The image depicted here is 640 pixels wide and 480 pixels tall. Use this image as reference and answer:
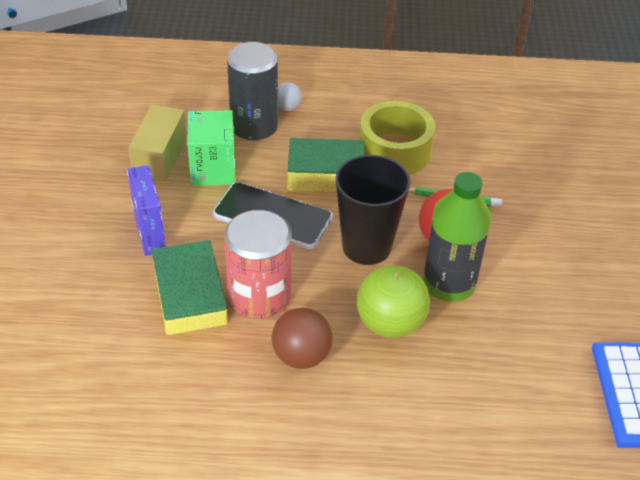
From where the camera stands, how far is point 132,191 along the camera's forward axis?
1.164 m

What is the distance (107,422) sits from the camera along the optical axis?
1030 millimetres

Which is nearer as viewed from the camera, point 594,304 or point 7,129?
point 594,304

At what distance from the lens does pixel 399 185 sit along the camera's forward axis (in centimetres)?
116.2

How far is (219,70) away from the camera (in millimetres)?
1453

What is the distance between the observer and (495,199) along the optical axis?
1.264 m

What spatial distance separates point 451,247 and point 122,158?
0.481m

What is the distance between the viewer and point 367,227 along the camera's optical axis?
1.135 metres

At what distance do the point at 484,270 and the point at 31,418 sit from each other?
549mm

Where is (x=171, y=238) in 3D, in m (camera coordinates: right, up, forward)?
(-0.184, 0.002, 1.215)

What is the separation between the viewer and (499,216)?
1.258 m

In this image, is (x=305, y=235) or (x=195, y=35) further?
(x=195, y=35)

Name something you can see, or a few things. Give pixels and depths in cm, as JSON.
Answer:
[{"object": "bottle", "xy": [457, 240], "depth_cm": 108.3}, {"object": "sponge", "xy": [318, 162], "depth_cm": 126.1}]

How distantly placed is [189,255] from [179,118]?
0.232 m

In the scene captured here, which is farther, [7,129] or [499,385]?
[7,129]

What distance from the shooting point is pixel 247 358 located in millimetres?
1092

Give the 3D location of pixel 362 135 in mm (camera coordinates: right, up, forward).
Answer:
(56, 138, 1299)

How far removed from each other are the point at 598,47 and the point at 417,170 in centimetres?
189.6
